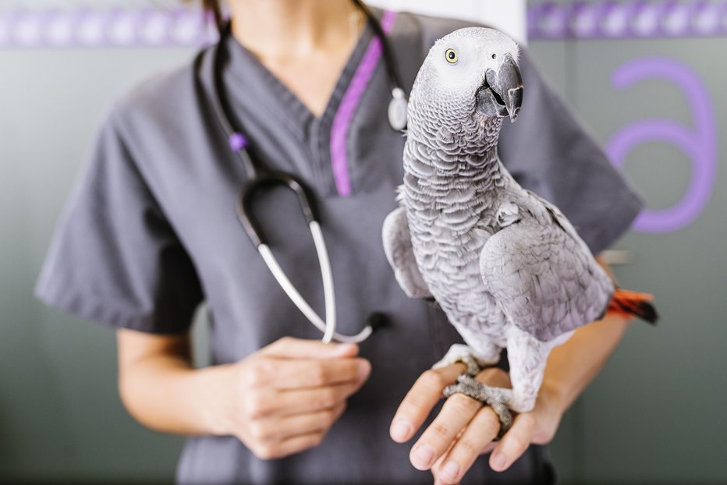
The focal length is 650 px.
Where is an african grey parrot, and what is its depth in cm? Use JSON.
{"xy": [485, 224], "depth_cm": 46.5}
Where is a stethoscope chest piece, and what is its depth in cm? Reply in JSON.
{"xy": [398, 109], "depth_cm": 53.9}
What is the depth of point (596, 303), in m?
0.522
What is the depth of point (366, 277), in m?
0.658
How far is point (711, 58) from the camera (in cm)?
63.8
